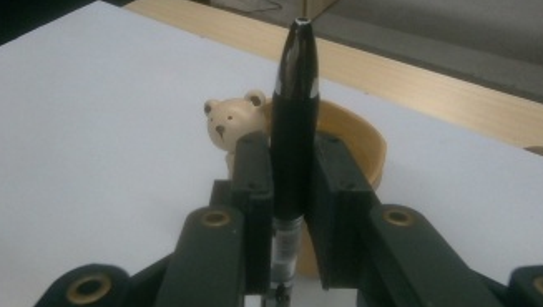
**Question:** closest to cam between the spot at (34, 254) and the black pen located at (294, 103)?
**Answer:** The black pen located at (294, 103)

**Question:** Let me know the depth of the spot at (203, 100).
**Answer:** 32.8cm

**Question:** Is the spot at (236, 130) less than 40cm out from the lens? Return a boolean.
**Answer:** True

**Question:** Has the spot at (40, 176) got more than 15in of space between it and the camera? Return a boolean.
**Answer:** False

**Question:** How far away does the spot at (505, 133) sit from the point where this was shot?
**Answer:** 32.2cm

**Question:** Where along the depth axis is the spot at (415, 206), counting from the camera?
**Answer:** 24.5cm

